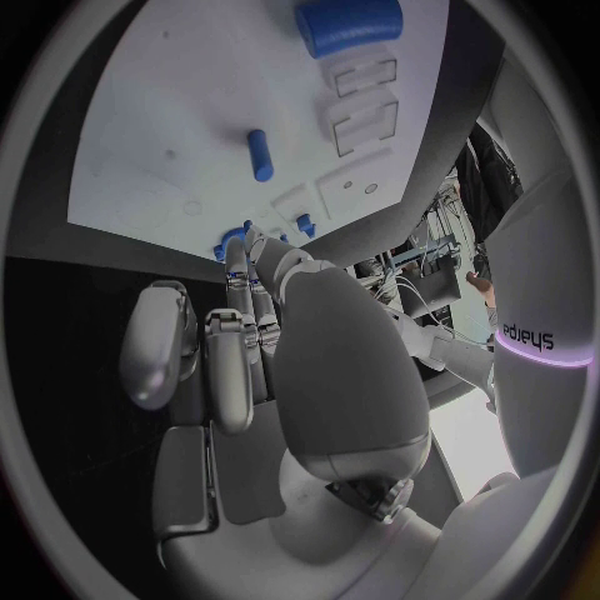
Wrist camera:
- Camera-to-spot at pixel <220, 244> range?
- 26.9 cm
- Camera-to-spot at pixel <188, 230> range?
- 20.5 cm
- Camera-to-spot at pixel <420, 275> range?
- 119.5 cm
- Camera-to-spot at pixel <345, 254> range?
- 54.8 cm
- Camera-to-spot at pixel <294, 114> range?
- 11.5 cm
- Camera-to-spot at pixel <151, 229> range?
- 17.0 cm
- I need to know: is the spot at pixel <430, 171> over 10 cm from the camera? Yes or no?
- yes
